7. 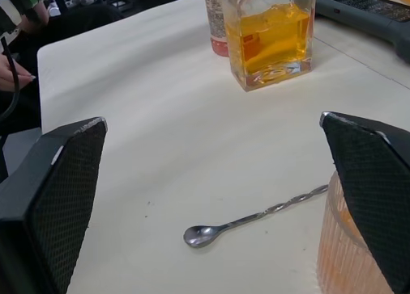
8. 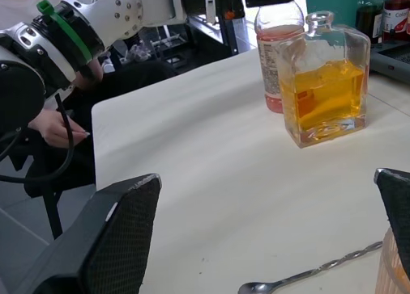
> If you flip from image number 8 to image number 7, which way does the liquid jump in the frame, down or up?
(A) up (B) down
(A)
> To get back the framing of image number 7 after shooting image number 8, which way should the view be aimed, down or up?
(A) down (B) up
(A)
